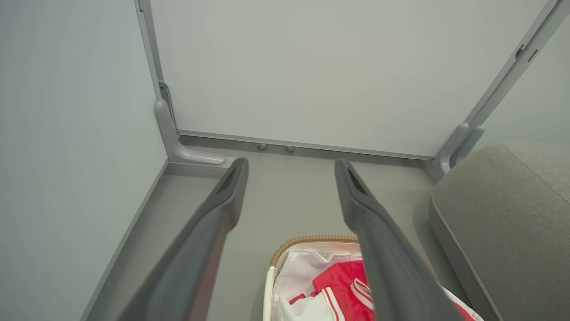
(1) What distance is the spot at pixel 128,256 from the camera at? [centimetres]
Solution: 46.6 cm.
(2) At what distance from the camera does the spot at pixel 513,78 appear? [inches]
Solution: 24.7 in.
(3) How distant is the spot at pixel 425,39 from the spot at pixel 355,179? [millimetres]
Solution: 643 mm.
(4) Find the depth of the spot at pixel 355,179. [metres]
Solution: 0.090 m.
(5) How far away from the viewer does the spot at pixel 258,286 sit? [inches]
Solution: 18.2 in.
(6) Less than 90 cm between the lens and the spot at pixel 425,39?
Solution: Yep.
